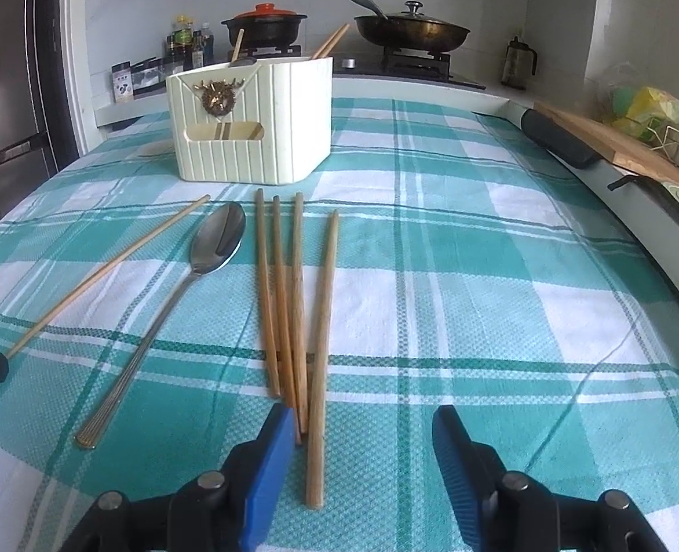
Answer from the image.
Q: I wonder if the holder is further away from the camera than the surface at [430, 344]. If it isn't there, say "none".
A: Yes.
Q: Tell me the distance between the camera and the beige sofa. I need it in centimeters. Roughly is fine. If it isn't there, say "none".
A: none
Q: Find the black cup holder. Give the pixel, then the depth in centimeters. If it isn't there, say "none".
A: none
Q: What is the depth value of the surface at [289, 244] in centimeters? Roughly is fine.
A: 26 cm.
